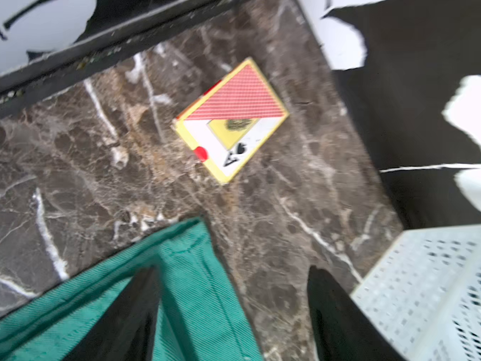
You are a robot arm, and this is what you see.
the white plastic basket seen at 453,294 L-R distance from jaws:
0.167 m right
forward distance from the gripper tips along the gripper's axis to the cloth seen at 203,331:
0.052 m
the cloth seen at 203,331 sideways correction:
0.031 m left
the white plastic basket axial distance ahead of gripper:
0.053 m
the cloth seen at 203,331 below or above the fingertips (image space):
below
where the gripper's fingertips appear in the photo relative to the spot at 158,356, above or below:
above
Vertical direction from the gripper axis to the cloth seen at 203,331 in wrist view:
down
